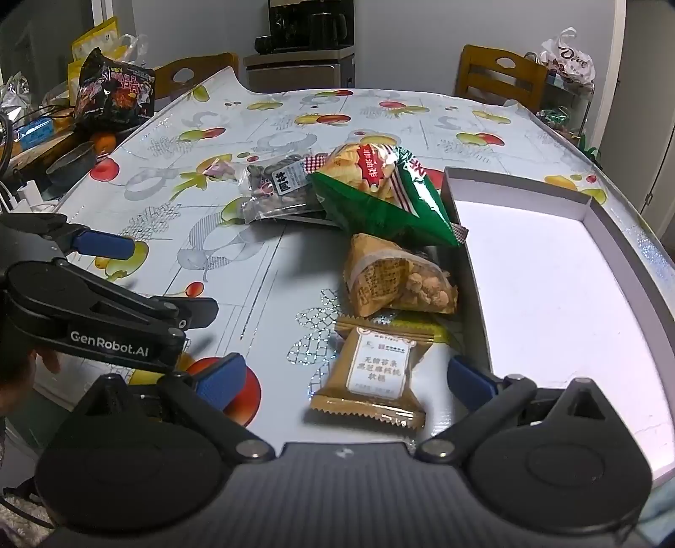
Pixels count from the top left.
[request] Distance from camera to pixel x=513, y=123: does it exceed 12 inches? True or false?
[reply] True
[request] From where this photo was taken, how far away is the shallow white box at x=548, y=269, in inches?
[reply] About 9.5 inches
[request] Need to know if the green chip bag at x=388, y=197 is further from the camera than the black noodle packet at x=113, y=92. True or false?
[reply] False
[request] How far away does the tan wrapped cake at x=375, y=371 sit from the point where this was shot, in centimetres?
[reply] About 16.1 centimetres
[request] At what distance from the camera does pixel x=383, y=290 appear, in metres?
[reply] About 0.202 metres
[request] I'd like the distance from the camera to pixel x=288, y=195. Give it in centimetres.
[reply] About 28.3 centimetres
